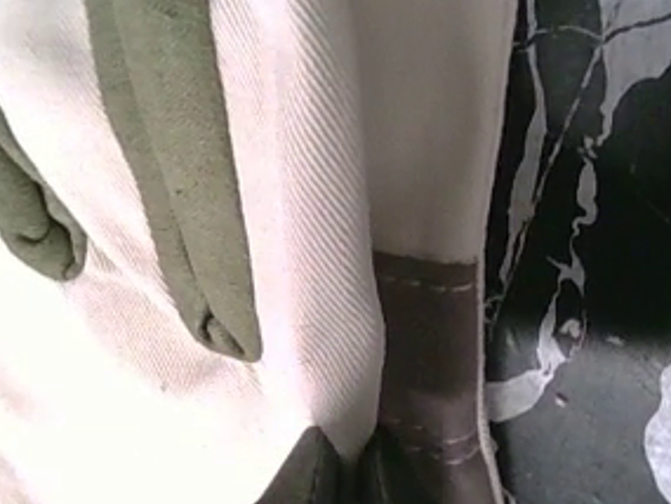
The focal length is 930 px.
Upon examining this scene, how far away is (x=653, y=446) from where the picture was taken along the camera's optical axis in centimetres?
15.1

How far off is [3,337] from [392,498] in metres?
0.112

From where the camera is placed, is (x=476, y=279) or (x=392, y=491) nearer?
(x=392, y=491)

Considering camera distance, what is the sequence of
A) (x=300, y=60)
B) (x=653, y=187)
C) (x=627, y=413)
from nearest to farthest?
(x=300, y=60)
(x=653, y=187)
(x=627, y=413)

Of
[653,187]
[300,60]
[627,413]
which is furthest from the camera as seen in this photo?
[627,413]

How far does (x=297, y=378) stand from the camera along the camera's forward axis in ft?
0.431

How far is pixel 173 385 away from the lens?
17.0 cm

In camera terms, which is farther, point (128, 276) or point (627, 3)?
point (128, 276)

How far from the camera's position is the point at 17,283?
0.178 m

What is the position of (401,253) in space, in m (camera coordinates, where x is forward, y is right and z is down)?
(0.142, 0.010, 0.000)

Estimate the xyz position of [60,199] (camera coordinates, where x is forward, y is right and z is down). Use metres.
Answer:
(0.160, -0.047, -0.009)

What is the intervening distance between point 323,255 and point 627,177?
0.046 m

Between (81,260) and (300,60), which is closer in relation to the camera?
(300,60)

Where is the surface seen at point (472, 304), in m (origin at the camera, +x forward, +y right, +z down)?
(0.148, 0.022, 0.009)

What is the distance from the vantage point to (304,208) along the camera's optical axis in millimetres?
117

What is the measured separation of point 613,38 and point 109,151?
7.5 centimetres

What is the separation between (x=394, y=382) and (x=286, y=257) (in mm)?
41

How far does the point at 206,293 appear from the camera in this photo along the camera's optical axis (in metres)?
0.144

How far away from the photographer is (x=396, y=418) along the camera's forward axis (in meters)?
0.156

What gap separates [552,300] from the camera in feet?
0.486

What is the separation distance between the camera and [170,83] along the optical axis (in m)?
0.124

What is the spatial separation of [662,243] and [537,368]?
0.109 feet

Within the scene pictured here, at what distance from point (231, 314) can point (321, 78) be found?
0.047 metres
